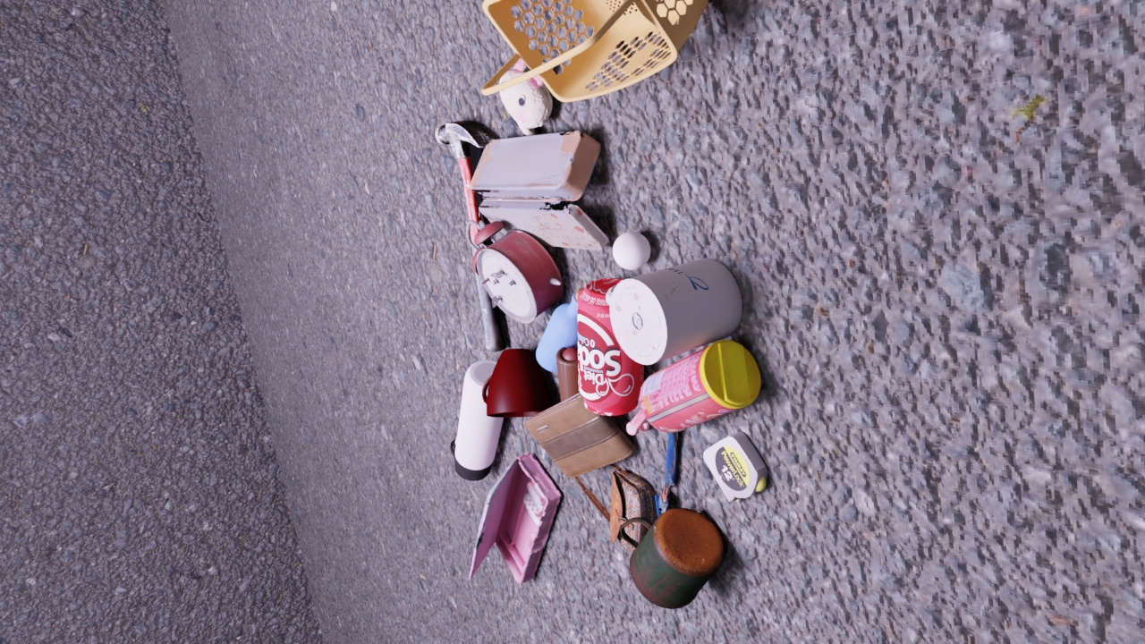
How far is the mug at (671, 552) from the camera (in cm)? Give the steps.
Endpoints: (707, 517), (645, 598)
Physical span ≈ 11.3 cm
Span in the image = sqrt((707 - 645)^2 + (598 - 517)^2) = 102 px
Focal length ≈ 820 px
Depth = focal length * physical span / span in the image = 820 * 11.3 / 102 = 90.8 cm
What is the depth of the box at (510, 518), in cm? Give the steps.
Endpoints: (511, 463), (472, 576)
Physical span ≈ 18.0 cm
Span in the image = sqrt((511 - 472)^2 + (576 - 463)^2) = 120 px
Depth = focal length * physical span / span in the image = 820 * 18.0 / 120 = 123.0 cm
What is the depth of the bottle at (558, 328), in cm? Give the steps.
Endpoints: (575, 293), (541, 367)
Physical span ≈ 10.0 cm
Span in the image = sqrt((575 - 541)^2 + (367 - 293)^2) = 81 px
Depth = focal length * physical span / span in the image = 820 * 10.0 / 81 = 101.2 cm
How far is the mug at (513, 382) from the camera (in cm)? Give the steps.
Endpoints: (482, 393), (551, 393)
Physical span ≈ 9.5 cm
Span in the image = 551 - 482 = 69 px
Depth = focal length * physical span / span in the image = 820 * 9.5 / 69 = 112.9 cm
